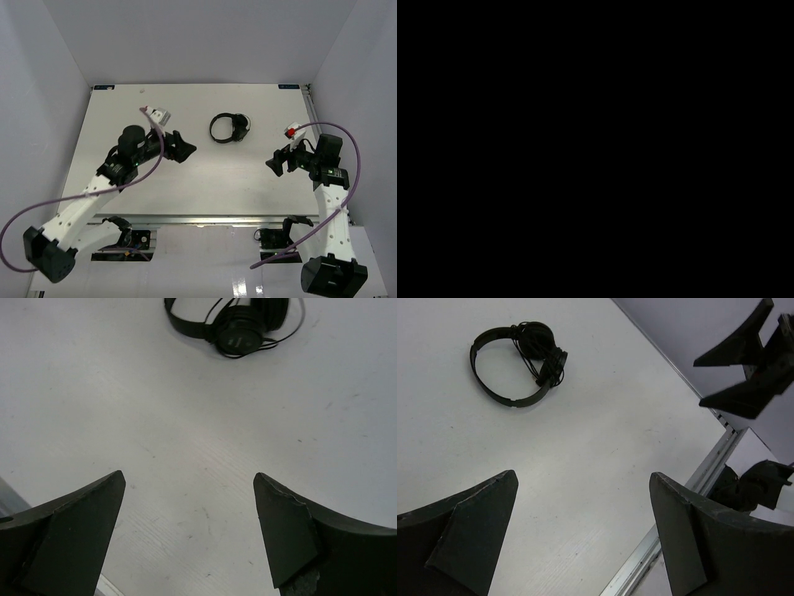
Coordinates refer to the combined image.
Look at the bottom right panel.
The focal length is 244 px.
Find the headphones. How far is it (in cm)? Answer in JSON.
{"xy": [536, 340], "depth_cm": 46.6}
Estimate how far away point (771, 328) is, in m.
0.560
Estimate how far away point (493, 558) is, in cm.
11.8
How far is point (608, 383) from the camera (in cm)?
56.0
